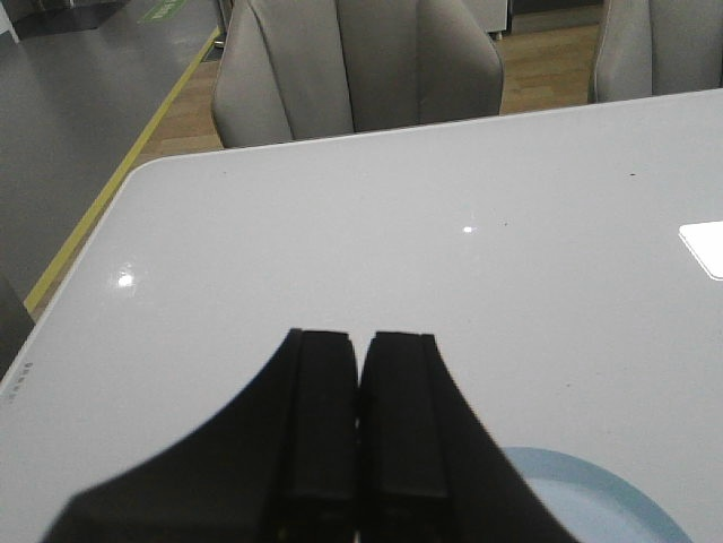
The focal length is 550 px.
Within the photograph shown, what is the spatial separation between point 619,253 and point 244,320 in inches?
13.83

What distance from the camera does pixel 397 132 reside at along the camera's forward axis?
76.4cm

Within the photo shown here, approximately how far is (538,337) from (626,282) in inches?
4.07

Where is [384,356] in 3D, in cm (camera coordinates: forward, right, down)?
(10.5, 0.4, 2.1)

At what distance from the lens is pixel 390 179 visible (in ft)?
2.20

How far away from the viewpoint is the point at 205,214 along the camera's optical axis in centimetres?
66.3

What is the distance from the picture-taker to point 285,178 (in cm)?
70.8

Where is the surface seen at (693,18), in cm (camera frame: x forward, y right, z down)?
(86.4, 51.2, -35.2)

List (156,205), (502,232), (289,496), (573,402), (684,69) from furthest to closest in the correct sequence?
(684,69)
(156,205)
(502,232)
(573,402)
(289,496)

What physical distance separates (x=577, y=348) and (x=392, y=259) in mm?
192

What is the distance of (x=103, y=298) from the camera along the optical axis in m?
0.56

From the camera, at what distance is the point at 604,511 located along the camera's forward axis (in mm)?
338

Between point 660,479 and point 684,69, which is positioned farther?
point 684,69

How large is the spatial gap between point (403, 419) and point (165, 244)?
58.6 centimetres

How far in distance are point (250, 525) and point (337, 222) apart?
1.827 feet

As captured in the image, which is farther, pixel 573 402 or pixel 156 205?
pixel 156 205

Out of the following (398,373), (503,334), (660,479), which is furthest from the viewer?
(503,334)

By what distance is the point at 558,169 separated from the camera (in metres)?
0.64

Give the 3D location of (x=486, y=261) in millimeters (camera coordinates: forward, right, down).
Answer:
(530, 118, 15)

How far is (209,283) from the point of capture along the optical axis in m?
0.56

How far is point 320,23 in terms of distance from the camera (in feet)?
3.16

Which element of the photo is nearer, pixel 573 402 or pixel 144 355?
pixel 573 402

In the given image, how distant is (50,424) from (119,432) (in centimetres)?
6.3
